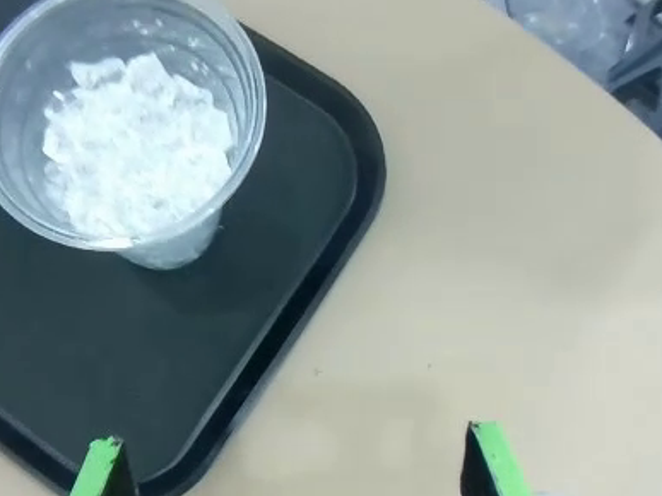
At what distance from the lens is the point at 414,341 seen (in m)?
0.320

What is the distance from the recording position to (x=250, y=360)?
1.021 feet

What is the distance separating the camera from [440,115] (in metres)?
0.342

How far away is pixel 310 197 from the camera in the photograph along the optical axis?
1.077 feet

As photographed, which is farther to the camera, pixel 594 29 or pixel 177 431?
pixel 594 29

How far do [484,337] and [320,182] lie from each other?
0.120m

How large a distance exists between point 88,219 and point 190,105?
0.178 feet

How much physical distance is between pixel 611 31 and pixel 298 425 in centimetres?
136.1

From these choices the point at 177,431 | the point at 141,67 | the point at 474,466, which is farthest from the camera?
the point at 177,431

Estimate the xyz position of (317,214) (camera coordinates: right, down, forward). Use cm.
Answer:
(-0.7, -1.7, 32.7)

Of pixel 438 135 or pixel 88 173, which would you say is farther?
pixel 438 135

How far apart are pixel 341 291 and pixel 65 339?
148 mm

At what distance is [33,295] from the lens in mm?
309

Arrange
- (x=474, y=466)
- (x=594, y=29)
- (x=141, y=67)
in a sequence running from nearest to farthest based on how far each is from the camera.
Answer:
(x=474, y=466)
(x=141, y=67)
(x=594, y=29)

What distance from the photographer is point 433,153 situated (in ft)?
1.108

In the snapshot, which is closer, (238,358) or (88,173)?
(88,173)

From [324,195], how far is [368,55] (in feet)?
0.287

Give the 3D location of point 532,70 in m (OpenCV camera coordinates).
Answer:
(0.122, -0.104, 0.350)

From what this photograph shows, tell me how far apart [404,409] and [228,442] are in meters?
0.092

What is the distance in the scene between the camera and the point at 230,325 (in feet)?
1.031

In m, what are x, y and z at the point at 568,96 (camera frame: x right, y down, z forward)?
(0.144, -0.089, 0.349)

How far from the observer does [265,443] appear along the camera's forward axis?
1.003 ft

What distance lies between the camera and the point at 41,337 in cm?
30.5
